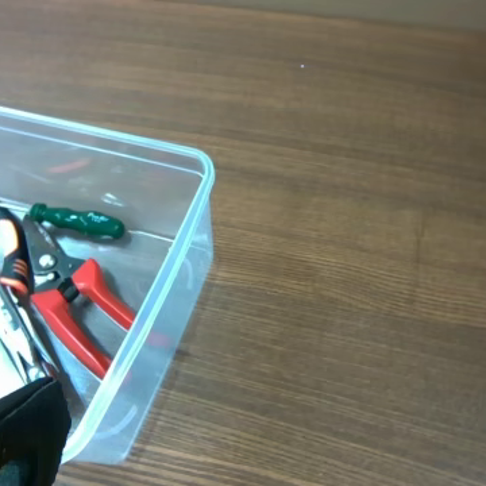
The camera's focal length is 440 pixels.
[request] How far does the green screwdriver at 92,223 sit to either side of the jaws (m)? Tell me briefly.
[reply] Close to 0.146 metres to the left.
[request] How far should the hand move laterally to line up with the red pliers at 69,276 (m)? Tell me briefly.
[reply] 0.154 metres to the left, roughly.
